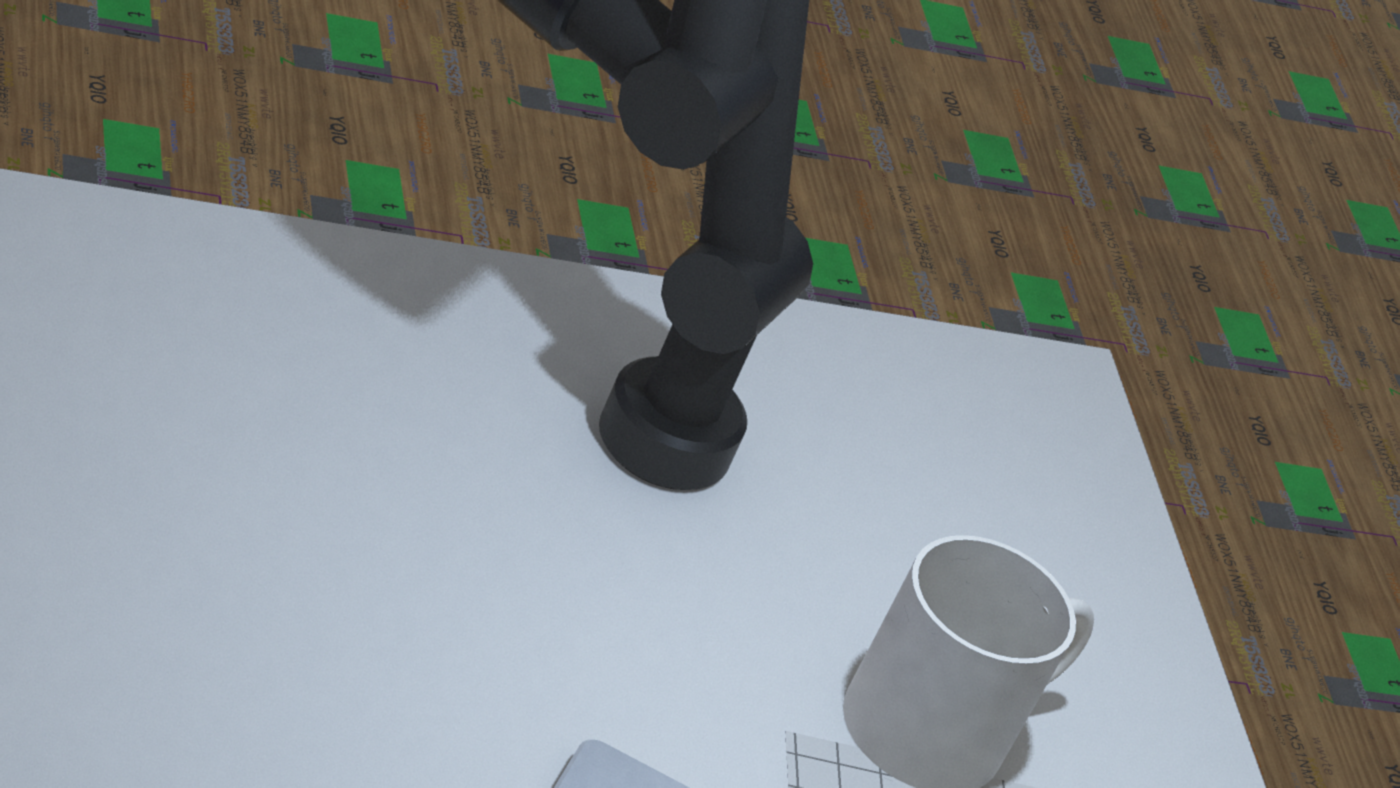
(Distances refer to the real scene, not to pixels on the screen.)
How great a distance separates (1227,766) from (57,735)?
62.3cm

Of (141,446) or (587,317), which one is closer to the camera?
(141,446)

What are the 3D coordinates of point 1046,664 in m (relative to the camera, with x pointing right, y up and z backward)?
(0.168, -0.131, -1.733)

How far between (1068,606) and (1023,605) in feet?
0.114

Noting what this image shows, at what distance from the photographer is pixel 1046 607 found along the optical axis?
178.3cm

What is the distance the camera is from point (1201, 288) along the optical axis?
3.611 meters

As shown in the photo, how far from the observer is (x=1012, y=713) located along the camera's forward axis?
1751mm

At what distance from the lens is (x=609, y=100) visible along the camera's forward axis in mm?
3507

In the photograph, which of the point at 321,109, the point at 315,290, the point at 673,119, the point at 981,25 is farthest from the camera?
the point at 981,25

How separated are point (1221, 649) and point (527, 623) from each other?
1.527 m

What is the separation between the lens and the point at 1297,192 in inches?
150.01

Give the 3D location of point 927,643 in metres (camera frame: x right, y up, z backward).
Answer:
(0.110, -0.121, -1.731)

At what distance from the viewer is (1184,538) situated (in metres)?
3.293

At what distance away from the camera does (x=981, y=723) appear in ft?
5.734

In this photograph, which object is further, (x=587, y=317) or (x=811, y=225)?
(x=811, y=225)

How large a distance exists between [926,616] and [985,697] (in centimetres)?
5.0

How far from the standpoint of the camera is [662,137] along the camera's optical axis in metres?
1.726

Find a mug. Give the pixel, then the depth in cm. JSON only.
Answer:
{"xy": [953, 686], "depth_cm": 173.3}
